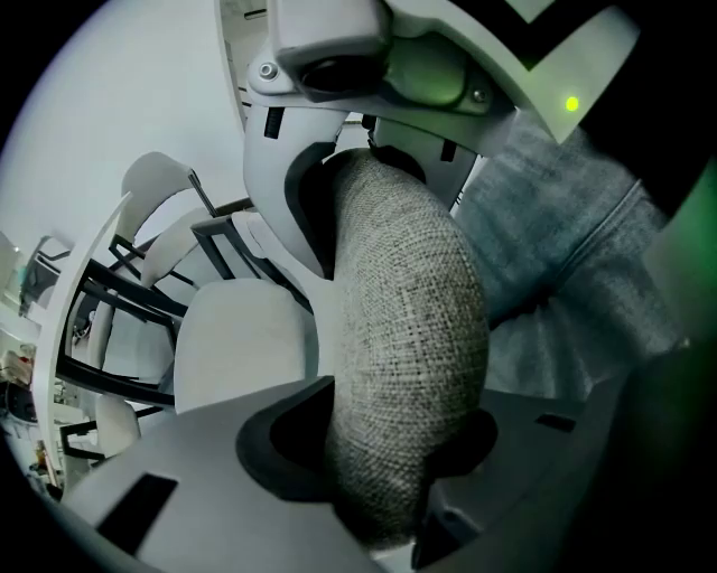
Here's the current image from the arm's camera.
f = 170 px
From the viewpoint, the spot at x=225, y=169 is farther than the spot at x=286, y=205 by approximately 844 mm.
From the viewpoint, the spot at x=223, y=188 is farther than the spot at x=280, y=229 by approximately 952 mm.
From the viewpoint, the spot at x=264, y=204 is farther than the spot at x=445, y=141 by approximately 20 mm.
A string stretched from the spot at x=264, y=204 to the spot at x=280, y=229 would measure 17 mm.
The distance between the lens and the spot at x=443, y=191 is 70 mm.
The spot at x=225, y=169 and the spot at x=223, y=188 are 178 mm apart.
